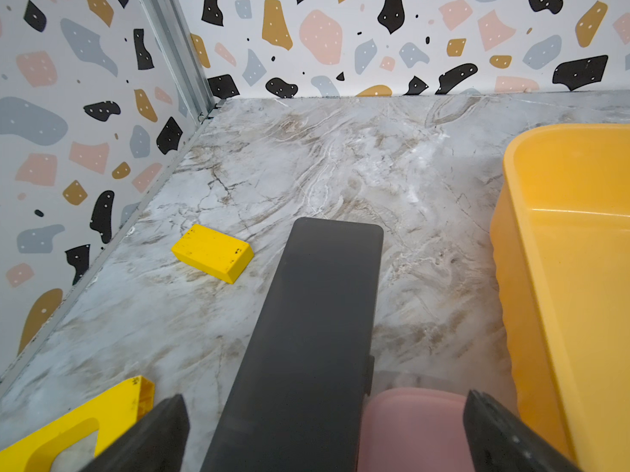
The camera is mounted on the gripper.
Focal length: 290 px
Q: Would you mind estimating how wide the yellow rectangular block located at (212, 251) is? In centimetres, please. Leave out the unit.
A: 3.2
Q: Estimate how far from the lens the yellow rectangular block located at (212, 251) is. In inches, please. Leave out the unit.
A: 8.9
